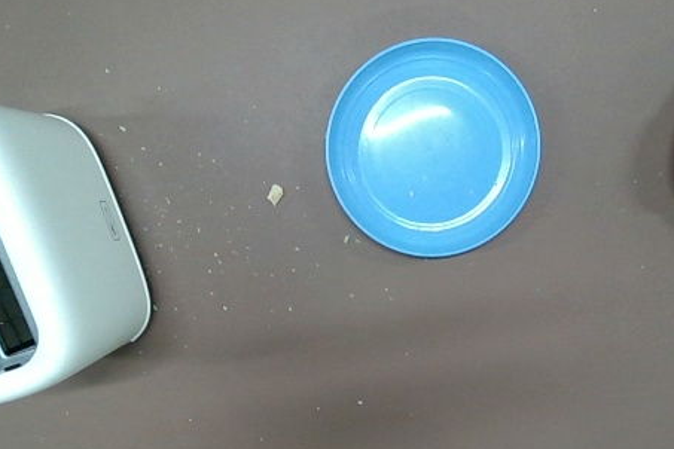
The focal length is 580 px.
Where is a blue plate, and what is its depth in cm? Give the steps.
Pixel: (432, 149)
Endpoints: (432, 39), (432, 256)
Size in the image = 256 - 39 = 217 px
Physical size ~ 19.8 cm
Distance from the camera = focal length * physical size / size in the image = 580 * 19.8 / 217 = 52.9 cm
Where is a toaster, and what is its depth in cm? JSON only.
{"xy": [8, 189], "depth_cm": 40.1}
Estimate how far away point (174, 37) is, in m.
0.535
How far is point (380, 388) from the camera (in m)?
0.586
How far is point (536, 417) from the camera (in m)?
0.591
